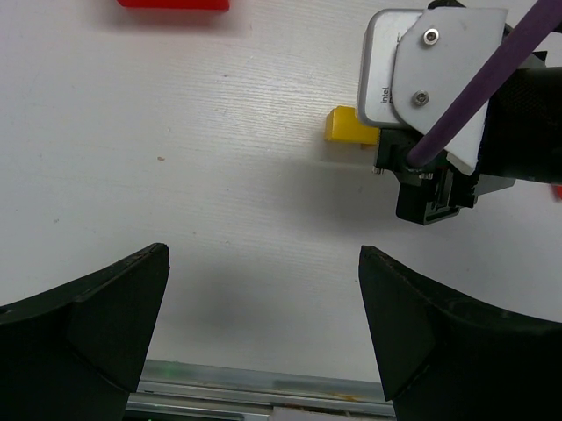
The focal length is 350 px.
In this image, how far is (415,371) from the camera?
0.088 m

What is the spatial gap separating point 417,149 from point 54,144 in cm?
33.7

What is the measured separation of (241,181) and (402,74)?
9.26 inches

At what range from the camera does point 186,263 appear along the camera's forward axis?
1.141 ft

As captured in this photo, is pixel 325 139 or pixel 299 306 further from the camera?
pixel 299 306

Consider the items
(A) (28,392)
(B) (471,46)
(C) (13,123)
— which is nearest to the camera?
(A) (28,392)

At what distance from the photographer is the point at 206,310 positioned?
1.160 ft

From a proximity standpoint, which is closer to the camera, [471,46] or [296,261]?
[471,46]

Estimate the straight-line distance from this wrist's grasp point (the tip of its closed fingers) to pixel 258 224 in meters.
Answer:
0.198

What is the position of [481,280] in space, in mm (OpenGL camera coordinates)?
(220, -71, -363)

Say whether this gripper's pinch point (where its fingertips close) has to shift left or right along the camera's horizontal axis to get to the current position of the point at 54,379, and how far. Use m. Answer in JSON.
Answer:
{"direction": "left", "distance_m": 0.043}

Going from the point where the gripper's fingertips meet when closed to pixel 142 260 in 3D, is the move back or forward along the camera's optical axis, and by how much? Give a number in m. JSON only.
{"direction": "back", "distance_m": 0.027}

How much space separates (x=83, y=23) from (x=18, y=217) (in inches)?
7.78

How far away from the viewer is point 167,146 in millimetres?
335

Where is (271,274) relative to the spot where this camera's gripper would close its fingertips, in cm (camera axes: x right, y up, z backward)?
(0.3, -4.6, -20.3)

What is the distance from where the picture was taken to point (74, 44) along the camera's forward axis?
322 mm

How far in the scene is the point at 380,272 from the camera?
118 mm

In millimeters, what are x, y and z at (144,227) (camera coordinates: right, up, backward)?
(-129, -14, -342)

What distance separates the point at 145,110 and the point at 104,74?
0.165 feet

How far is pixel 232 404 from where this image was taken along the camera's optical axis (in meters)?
0.372

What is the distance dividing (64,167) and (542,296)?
513mm

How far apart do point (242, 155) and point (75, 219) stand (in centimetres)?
17.7

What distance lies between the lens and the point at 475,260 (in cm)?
36.0

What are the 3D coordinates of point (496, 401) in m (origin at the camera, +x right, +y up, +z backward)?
(0.039, -0.033, -0.060)

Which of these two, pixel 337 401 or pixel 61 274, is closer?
pixel 61 274

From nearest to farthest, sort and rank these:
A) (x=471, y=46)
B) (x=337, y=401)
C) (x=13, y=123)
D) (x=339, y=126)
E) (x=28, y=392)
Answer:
(x=28, y=392)
(x=471, y=46)
(x=339, y=126)
(x=13, y=123)
(x=337, y=401)

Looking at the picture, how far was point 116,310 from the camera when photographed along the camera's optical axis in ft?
0.336
